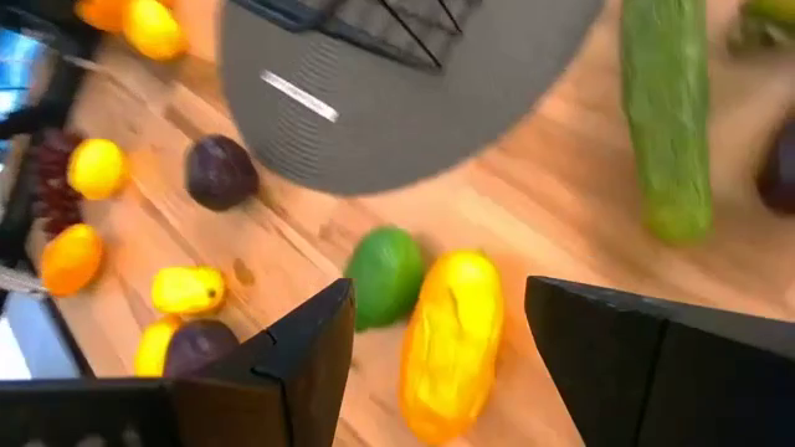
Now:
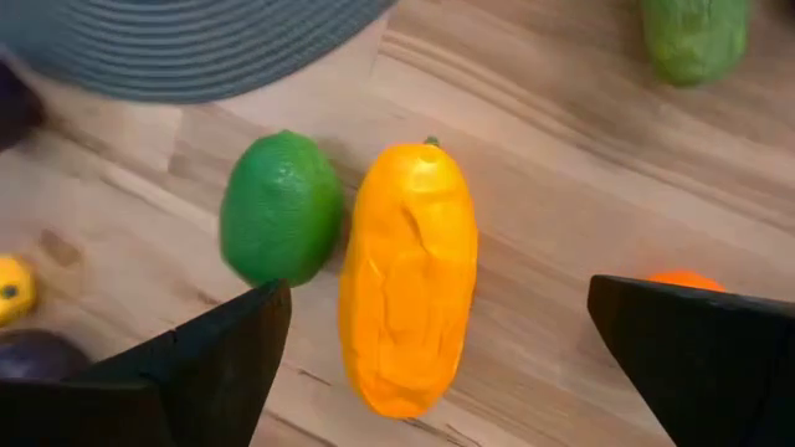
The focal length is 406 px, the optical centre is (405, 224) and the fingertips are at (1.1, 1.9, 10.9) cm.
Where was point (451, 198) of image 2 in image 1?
[482, 291]
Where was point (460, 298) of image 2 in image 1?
[476, 360]
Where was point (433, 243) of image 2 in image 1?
[465, 319]
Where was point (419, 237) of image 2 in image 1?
[456, 313]
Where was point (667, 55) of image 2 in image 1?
[651, 220]
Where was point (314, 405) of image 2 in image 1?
[377, 425]
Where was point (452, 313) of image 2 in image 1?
[469, 369]
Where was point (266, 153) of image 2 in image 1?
[377, 238]
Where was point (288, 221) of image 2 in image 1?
[382, 283]
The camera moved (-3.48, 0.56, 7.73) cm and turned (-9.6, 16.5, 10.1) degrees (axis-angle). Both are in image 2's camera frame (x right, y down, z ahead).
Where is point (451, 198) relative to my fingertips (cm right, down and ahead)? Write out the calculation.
In image 1: (482, 291)
Lens distortion: small
Corrected for the turn = (482, 291) rotated by (9.6, -16.5, -10.1) degrees = (368, 218)
Disparity in x = 368 - 451 = -83 px
Pixels from centre = 368 - 405 = -37 px
Depth = (focal length × move right - pixels from centre × move ahead) / disparity = (406 × (-3.48) - (-37) × 7.73) / (-83) = (-1412.88 - (-286.01)) / (-83) = -1126.87 / (-83) = 13.6 cm
Right of the camera = (x - centre x) × depth / focal length = (451 - 405) × 13.6 / 406 = 1.5 cm
Down from the camera = (y - centre y) × depth / focal length = (198 - 224) × 13.6 / 406 = -0.9 cm
From the fingertips = (right, down, depth) - fingertips = (1.5, -0.9, 13.6) - (1.1, 1.9, 10.9) = (0.4, -2.8, 2.7) cm
Would closing now pinch that exact spot? no
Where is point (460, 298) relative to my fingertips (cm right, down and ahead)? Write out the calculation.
In image 1: (476, 360)
Lens distortion: small
Corrected for the turn = (476, 360) rotated by (9.6, -16.5, -10.1) degrees = (374, 283)
Disparity in x = 374 - 460 = -86 px
Pixels from centre = 374 - 405 = -31 px
Depth = (focal length × move right - pixels from centre × move ahead) / disparity = (406 × (-3.48) - (-31) × 7.73) / (-86) = (-1412.88 - (-239.63)) / (-86) = -1173.25 / (-86) = 13.6 cm
Right of the camera = (x - centre x) × depth / focal length = (460 - 405) × 13.6 / 406 = 1.8 cm
Down from the camera = (y - centre y) × depth / focal length = (298 - 224) × 13.6 / 406 = 2.5 cm
From the fingertips = (right, down, depth) - fingertips = (1.8, 2.5, 13.6) - (1.1, 1.9, 10.9) = (0.7, 0.6, 2.7) cm
Would closing now pinch that exact spot? no
